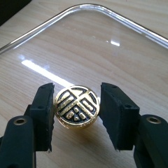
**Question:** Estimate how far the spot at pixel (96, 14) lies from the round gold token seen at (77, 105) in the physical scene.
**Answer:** 6.5 inches.

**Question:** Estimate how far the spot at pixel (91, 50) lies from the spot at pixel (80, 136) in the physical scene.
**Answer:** 3.8 inches.

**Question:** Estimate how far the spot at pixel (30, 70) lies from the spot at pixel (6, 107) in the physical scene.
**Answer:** 1.9 inches.

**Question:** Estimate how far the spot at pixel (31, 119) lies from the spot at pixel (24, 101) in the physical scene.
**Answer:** 3.2 inches.

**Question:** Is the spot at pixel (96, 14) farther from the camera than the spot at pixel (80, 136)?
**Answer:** Yes.

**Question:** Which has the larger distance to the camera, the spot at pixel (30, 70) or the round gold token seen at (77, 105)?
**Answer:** The spot at pixel (30, 70).

